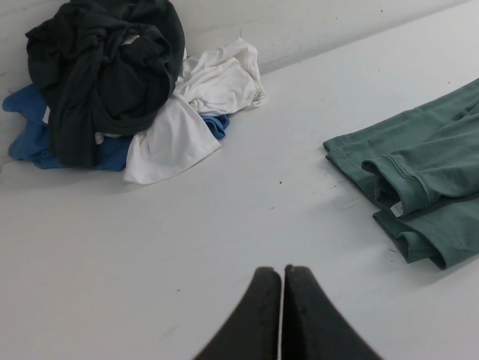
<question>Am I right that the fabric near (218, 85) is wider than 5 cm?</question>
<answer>yes</answer>
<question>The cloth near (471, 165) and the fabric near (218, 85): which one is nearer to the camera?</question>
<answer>the cloth</answer>
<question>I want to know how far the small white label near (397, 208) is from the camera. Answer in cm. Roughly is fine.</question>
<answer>approximately 46 cm</answer>
